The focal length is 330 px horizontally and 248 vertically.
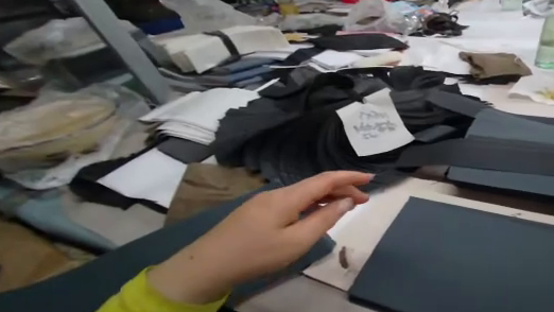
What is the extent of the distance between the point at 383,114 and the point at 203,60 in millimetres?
546

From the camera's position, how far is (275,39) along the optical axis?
82.0cm

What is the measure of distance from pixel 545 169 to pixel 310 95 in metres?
0.363

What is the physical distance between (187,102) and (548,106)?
620 mm

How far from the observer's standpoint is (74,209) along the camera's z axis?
0.544 m

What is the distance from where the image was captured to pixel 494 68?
0.563 m

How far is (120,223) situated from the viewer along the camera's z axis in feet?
1.579

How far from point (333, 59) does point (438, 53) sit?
255mm

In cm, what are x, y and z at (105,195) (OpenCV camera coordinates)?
(-20.9, 6.9, 55.4)

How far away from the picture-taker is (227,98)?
2.151 feet

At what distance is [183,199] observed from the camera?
46.6 centimetres

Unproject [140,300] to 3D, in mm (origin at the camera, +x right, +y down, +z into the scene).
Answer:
(-65, 101, 213)

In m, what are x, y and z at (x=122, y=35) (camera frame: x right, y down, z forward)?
(-0.242, -0.275, 0.702)

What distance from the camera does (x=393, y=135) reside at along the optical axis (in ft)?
1.364

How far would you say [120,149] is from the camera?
652 millimetres

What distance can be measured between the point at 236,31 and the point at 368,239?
2.414 ft

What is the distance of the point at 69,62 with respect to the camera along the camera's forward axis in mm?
1051

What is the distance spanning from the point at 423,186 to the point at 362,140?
112 millimetres
